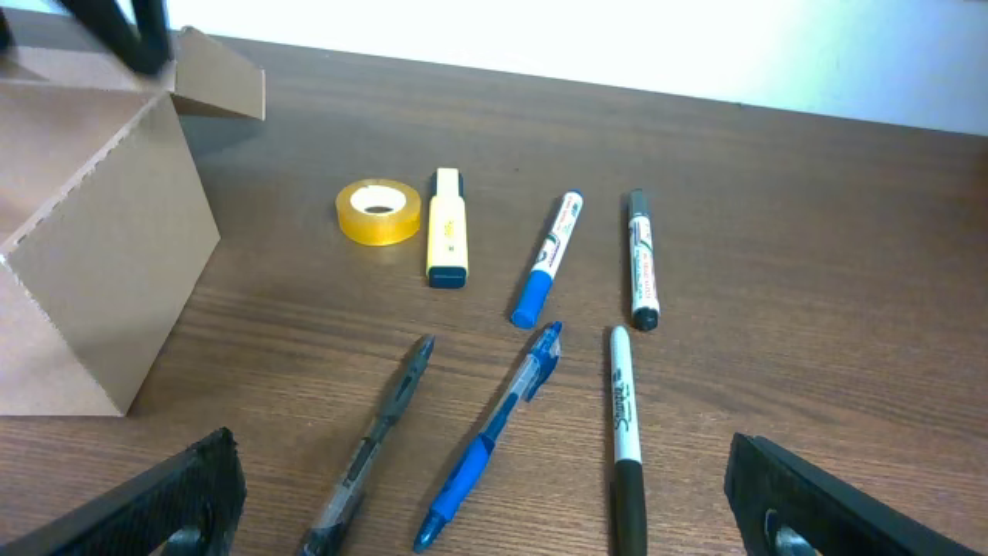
To drop the dark pen at x=328, y=532 out of the shot soonest, which way should the camera pan, right or left? Answer: Right.
Would taping a card over the left half of the image leave the dark pen at x=328, y=532 mostly uncovered? Answer: No.
